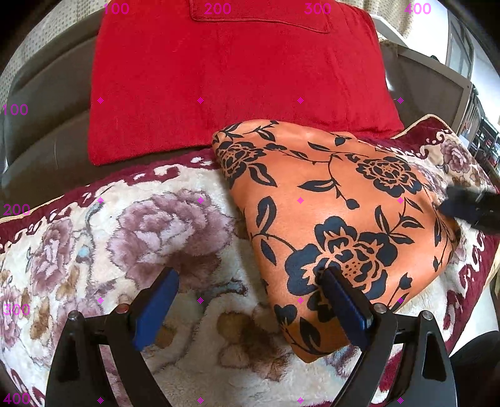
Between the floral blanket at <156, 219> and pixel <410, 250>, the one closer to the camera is pixel <410, 250>.
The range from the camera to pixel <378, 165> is 172 mm.
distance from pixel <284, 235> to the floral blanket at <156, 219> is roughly 142 mm
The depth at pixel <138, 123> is 275 mm.
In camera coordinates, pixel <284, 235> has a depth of 126 mm.
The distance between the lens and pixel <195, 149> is 326 mm.
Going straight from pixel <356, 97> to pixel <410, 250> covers 457 mm.
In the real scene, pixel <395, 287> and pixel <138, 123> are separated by 406 mm, point to point.
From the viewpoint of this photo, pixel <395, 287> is 89 mm away.
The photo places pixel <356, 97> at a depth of 372 mm.
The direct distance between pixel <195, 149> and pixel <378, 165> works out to 294 mm.
